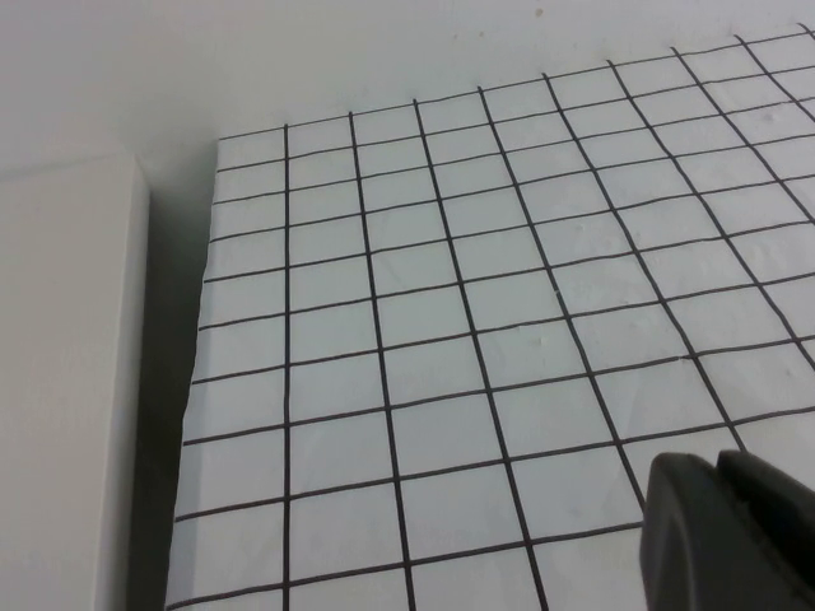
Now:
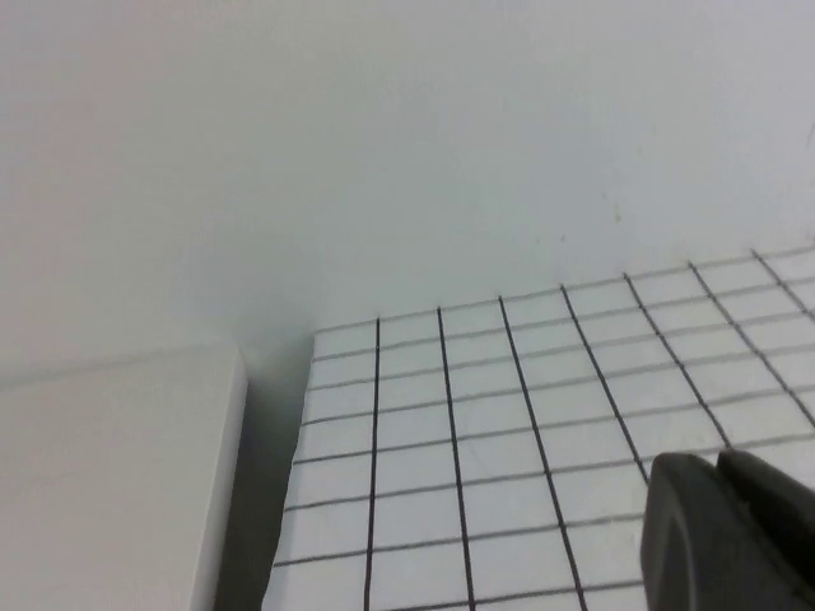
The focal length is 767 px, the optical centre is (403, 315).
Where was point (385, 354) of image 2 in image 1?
[294, 164]
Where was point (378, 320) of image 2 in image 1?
[286, 126]
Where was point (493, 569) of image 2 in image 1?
[408, 379]
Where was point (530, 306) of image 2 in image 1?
[446, 110]
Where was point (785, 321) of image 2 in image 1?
[700, 124]
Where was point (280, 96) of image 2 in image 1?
out of view
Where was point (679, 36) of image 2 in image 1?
out of view
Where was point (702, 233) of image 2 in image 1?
[624, 28]
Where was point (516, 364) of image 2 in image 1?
[431, 174]
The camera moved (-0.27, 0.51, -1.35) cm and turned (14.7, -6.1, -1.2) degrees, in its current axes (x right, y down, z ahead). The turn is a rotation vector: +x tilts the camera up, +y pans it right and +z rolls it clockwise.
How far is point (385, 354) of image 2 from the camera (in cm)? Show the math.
In image 1: (294, 164)
Lens distortion: small
Without the rotation = (294, 164) rotated by (-14.7, 6.1, 1.2) degrees = (379, 362)
Parallax in y = 362 - 354 = 8 px, too small to triangulate
Estimated depth ≈ 56.7 cm
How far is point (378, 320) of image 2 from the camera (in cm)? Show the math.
In image 1: (286, 126)
Lens distortion: small
Without the rotation = (286, 126) rotated by (-14.7, 6.1, 1.2) degrees = (373, 326)
Parallax in y = 326 - 320 = 6 px, too small to triangulate
Estimated depth ≈ 61.7 cm
